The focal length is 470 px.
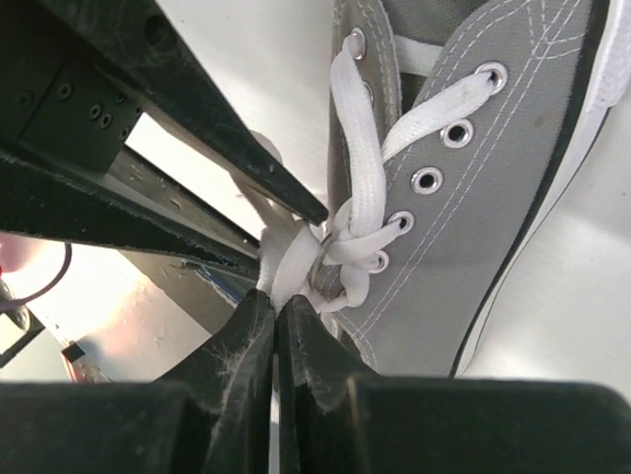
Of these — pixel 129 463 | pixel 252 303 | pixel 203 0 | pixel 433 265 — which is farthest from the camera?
pixel 203 0

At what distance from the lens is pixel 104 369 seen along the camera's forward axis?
28.11 inches

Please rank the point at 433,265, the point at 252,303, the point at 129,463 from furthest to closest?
1. the point at 433,265
2. the point at 252,303
3. the point at 129,463

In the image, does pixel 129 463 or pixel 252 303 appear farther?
pixel 252 303

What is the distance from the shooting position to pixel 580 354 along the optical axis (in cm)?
19.8

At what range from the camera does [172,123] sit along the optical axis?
126 millimetres

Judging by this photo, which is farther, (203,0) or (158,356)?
(158,356)

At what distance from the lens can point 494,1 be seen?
118 mm

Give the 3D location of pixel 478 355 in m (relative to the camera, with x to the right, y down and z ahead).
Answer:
(0.078, 0.057, 0.233)

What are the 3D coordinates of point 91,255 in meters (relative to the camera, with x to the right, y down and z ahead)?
(-0.255, 0.021, 0.519)

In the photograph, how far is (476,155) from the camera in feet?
0.462

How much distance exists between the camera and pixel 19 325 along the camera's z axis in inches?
49.99

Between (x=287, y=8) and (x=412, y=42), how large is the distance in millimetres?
97

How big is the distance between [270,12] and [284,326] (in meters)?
0.161

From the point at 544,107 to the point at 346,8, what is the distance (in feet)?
0.209

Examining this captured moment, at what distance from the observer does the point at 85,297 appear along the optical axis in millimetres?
611

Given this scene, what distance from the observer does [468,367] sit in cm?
23.9

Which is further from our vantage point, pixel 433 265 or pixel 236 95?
pixel 236 95

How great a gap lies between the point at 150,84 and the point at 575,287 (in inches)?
6.59

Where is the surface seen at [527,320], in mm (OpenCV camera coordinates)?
(90, 36, 207)

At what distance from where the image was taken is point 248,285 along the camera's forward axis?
33.2cm

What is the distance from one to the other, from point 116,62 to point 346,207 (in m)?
0.080

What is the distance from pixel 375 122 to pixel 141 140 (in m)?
0.248
